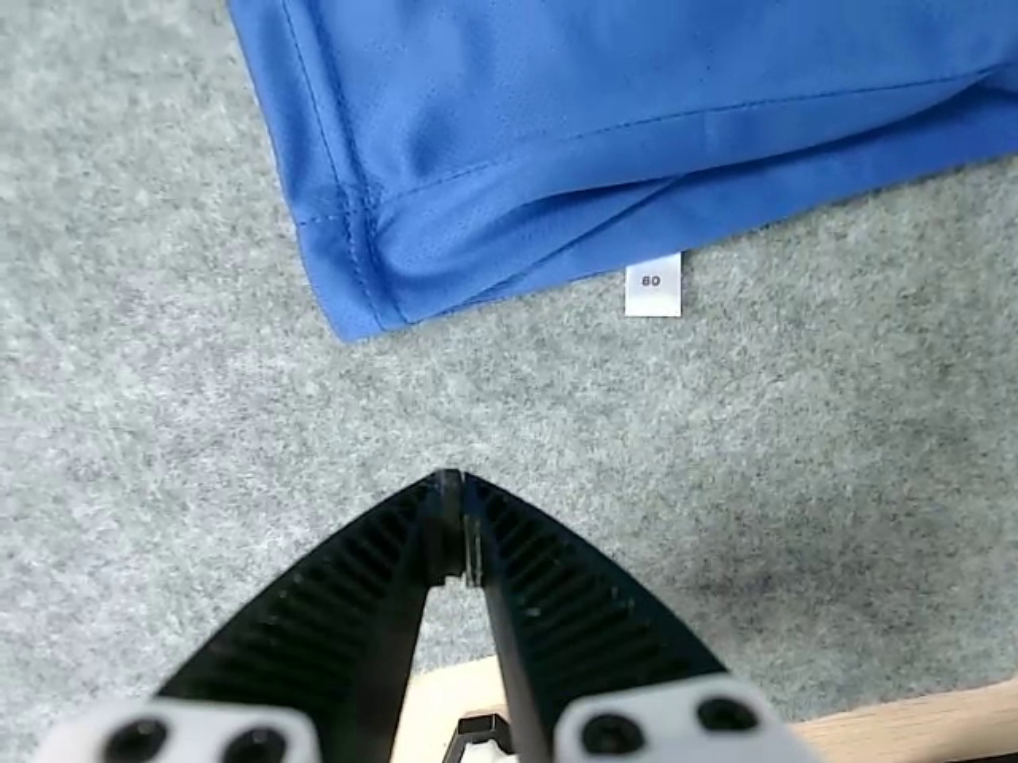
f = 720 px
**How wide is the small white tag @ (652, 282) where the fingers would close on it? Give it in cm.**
around 1.4 cm

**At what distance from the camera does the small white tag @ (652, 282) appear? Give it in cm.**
around 19.0 cm

